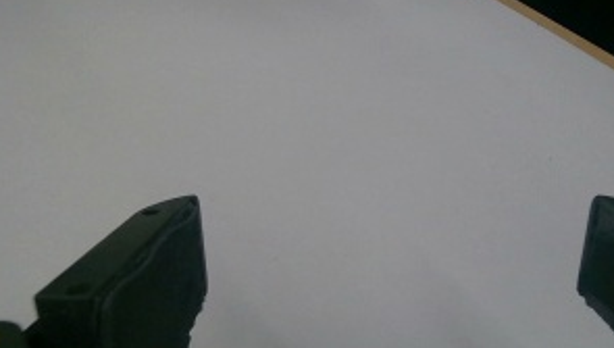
In terms of depth, which comes first from the camera: the point at (x=425, y=257) or the point at (x=163, y=113)? the point at (x=425, y=257)
What is the distance between the camera and the point at (x=132, y=321)? roughly 0.068 m
Check if the point at (x=533, y=186) is closer to camera than the point at (x=587, y=28). yes
Depth of the point at (x=542, y=67) from the viewer? roughly 0.335 m
